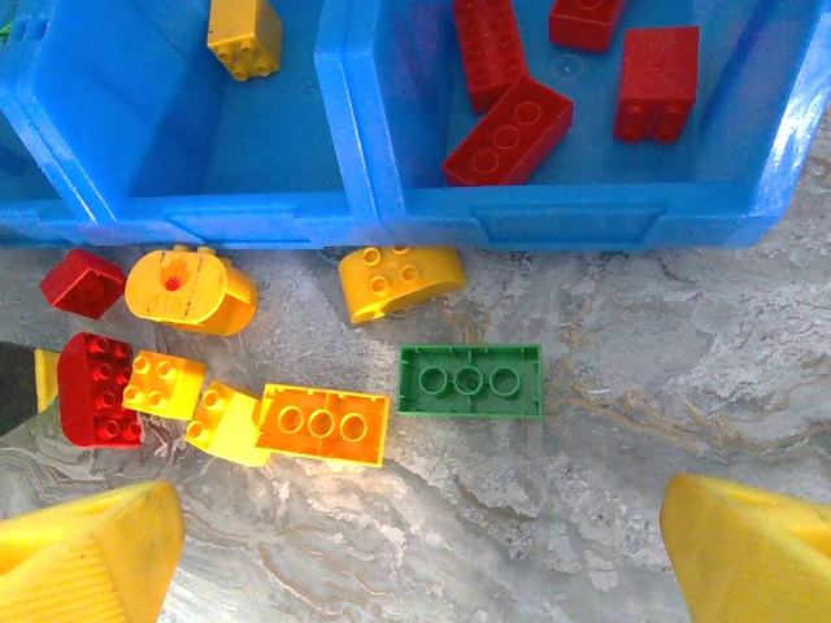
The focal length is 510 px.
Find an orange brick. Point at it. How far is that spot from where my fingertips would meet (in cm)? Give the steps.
Where the fingertips would meet: pixel (423, 504), depth ≈ 9.3 cm
Orange brick: pixel (323, 423), depth ≈ 24.0 cm
Ahead = object depth − fingertip depth = 24.0 − 9.3 = 14.7 cm
Right of the fingertips ≈ -4.5 cm
Down from the fingertips ≈ 1.7 cm
Total distance = √(ahead² + right² + down²) = √(14.7² + (-4.5)² + 1.7²) = 15.5 cm
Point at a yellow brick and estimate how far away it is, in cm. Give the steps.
Position in the image: (244, 36)
Edges: (207, 40), (281, 40)
Apparent size = 281 − 207 = 74 px
Actual size ≈ 4.4 cm
Distance from the camera = focal length × actual size ÷ apparent size = 510 × 4.4 ÷ 74 = 30.3 cm
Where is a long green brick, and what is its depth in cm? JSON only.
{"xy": [470, 380], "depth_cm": 22.9}
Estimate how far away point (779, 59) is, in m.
0.161
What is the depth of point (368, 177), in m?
0.205
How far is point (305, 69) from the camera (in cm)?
31.8
